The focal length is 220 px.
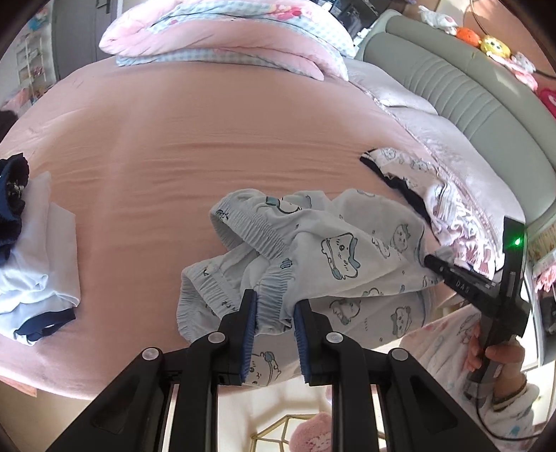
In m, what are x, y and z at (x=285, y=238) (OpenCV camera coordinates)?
(0.005, 0.008, 0.147)

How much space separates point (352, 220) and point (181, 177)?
0.713 ft

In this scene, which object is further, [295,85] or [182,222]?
[295,85]

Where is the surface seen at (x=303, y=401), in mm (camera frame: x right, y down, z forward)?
(75, 495, 469)

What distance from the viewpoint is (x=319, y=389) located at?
49.8 centimetres

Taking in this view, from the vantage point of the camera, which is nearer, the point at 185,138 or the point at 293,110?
the point at 185,138

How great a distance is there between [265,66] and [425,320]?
0.869m

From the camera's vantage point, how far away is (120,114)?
330 millimetres

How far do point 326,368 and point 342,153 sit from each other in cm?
38.4

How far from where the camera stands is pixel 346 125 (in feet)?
1.540

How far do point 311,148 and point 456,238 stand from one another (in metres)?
0.310

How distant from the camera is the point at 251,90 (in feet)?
1.579

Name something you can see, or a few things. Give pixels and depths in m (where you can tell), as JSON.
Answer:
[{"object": "pale blue cartoon-print pyjama trousers", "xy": [323, 251]}, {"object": "bed", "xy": [206, 138], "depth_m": 0.323}]

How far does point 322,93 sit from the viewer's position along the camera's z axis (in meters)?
0.584

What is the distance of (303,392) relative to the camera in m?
0.485

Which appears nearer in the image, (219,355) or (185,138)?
(219,355)

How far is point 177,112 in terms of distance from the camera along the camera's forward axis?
14.17 inches

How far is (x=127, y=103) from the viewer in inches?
14.21
